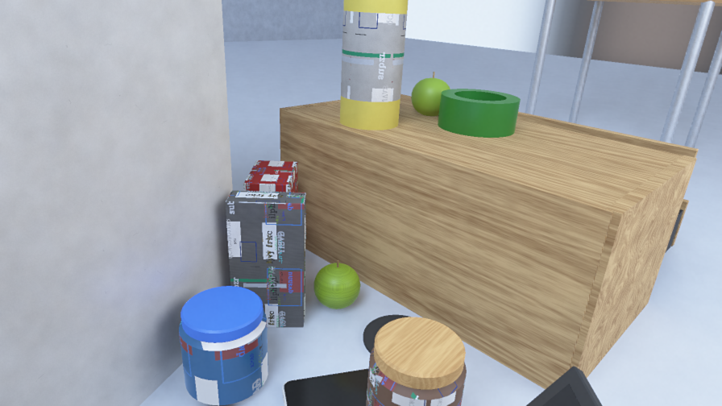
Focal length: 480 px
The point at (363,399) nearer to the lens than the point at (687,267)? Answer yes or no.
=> yes
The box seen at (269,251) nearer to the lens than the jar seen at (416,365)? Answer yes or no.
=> no
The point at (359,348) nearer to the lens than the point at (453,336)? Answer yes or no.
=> no
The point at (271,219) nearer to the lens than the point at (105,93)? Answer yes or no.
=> no
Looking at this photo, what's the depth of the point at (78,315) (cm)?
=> 40.4 centimeters
